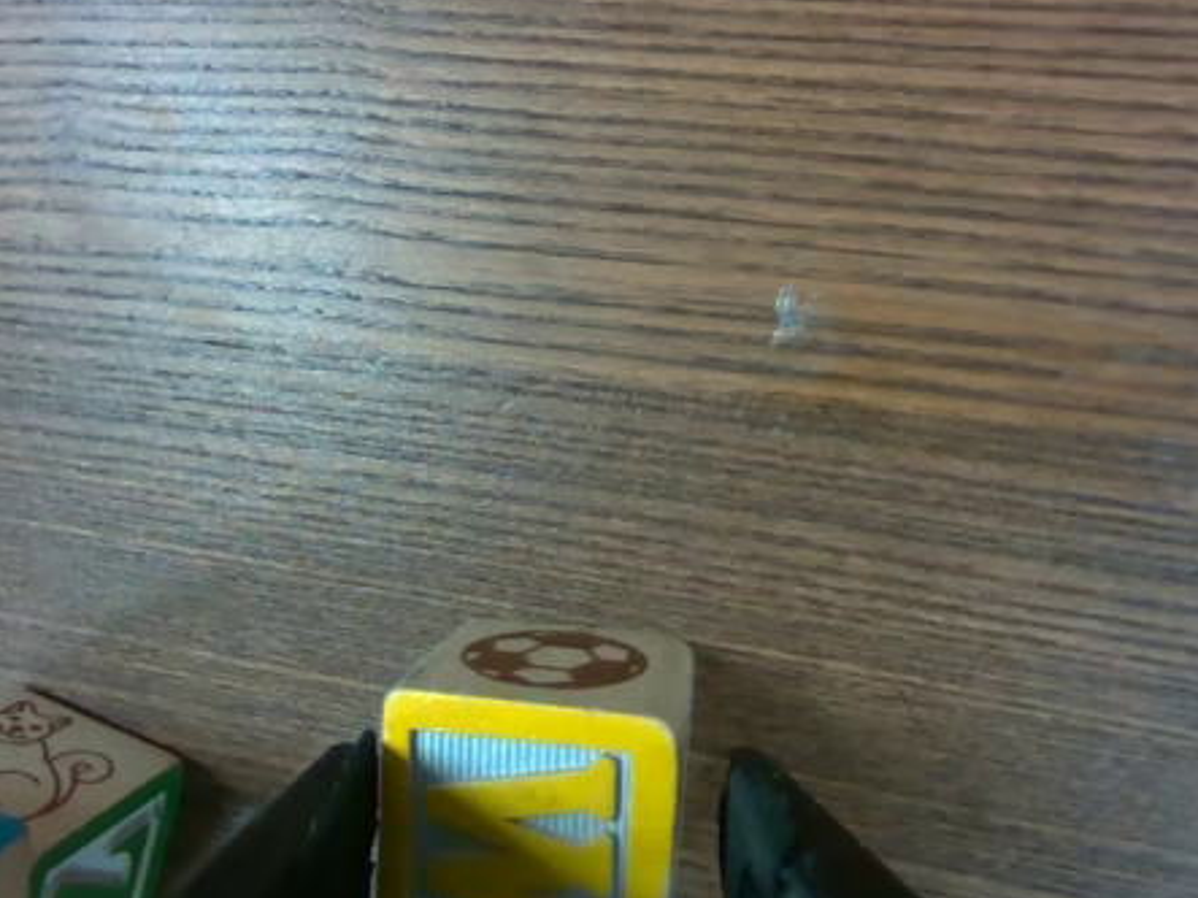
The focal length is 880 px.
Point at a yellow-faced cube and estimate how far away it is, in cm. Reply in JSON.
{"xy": [536, 720], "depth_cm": 8.5}
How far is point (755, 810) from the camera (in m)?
0.079
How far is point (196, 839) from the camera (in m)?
0.130
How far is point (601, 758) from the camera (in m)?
0.084
